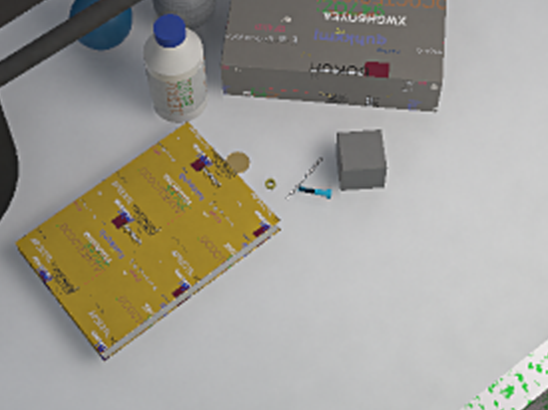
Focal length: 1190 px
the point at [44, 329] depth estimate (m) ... 1.097
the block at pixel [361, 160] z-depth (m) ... 1.128
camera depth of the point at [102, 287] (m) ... 1.094
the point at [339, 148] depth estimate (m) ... 1.135
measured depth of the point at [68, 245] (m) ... 1.113
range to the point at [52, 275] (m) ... 1.099
